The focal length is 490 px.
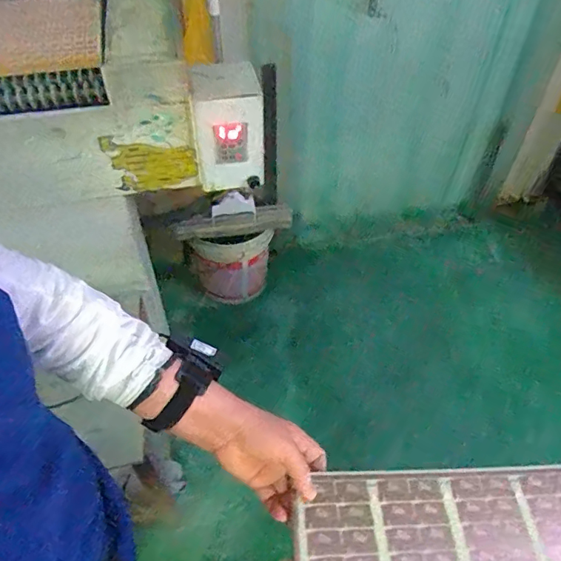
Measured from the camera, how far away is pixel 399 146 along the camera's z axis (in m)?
1.542

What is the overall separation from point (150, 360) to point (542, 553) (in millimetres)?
454

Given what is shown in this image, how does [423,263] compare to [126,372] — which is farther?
[423,263]

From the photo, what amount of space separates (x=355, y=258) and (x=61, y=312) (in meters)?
1.375

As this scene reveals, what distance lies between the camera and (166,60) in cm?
86.0

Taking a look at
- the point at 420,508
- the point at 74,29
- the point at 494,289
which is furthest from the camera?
the point at 494,289

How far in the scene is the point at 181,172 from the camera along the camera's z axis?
3.233ft

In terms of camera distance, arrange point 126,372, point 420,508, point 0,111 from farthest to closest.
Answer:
point 0,111 → point 420,508 → point 126,372

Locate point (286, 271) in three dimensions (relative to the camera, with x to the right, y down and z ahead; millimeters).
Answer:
(21, -32, 1805)

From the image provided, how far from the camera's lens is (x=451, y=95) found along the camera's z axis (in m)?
1.429

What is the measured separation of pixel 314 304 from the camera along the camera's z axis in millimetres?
1777

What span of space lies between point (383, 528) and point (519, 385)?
1.248 metres

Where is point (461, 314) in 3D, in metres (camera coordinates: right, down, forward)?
(0.614, 0.114, 1.647)

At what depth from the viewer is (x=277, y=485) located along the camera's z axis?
543 mm

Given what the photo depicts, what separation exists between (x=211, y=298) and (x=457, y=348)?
0.887m

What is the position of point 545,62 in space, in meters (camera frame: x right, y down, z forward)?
(0.663, -0.546, 1.217)

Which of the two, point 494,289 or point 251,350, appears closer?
point 494,289

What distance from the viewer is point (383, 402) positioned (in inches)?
65.20

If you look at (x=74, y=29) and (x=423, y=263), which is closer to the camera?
(x=74, y=29)

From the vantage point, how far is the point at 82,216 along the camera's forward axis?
1113 mm

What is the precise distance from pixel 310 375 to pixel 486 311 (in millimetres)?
637

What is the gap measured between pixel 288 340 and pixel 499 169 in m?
0.904

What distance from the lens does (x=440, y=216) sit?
1.594m
